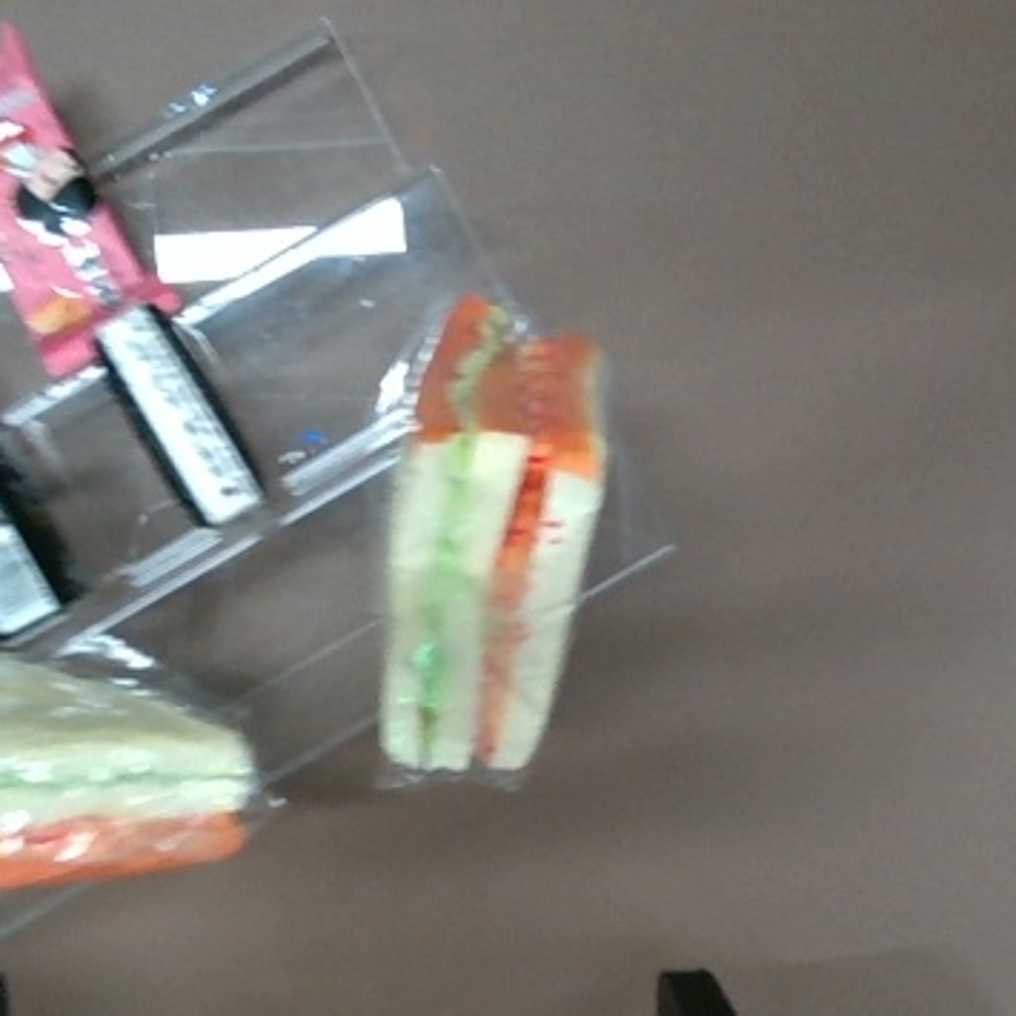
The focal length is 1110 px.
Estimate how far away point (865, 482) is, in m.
0.52
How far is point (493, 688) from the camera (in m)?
0.32
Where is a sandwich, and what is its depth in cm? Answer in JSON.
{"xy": [487, 570], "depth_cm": 27.8}
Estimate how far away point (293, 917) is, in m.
0.53
